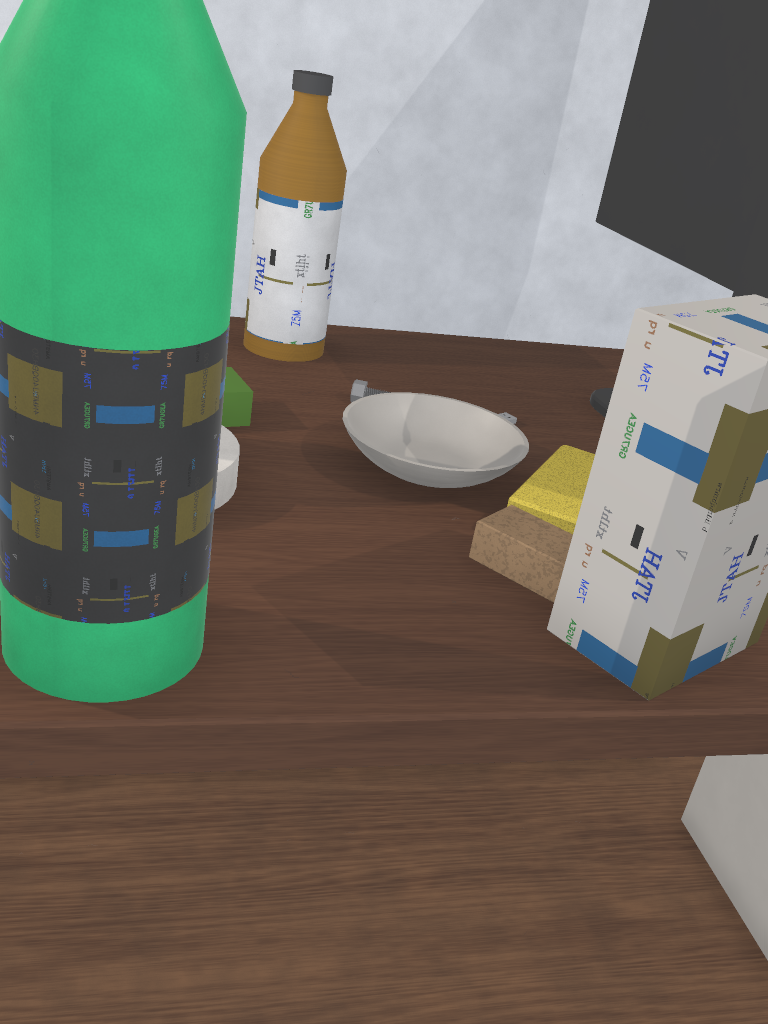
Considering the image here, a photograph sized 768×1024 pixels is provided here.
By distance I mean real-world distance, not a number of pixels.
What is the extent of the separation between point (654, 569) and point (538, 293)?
0.689 meters

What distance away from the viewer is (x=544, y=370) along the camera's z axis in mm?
891

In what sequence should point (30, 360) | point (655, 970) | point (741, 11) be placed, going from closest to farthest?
point (30, 360) < point (741, 11) < point (655, 970)

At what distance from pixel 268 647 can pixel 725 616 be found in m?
0.223

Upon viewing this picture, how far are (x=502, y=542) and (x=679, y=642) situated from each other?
12.1 cm

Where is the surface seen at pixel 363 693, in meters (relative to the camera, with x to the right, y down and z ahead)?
(-0.009, 0.082, 0.445)

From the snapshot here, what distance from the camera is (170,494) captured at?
0.380 meters

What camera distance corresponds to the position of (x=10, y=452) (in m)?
0.371

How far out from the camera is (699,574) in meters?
0.443

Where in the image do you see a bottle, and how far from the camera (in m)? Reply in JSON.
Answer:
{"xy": [296, 228], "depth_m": 0.760}

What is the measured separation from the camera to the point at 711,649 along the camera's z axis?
1.622ft

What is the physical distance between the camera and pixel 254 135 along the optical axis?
3.113ft

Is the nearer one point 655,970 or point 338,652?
point 338,652

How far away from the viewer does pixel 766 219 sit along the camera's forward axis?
70.3cm

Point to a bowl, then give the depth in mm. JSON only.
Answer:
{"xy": [434, 438], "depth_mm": 700}

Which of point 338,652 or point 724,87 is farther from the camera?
point 724,87

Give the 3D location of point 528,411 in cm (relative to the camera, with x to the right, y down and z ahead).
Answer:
(11.6, -8.0, 79.3)

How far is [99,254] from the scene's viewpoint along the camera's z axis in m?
0.326

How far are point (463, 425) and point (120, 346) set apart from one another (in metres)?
0.390
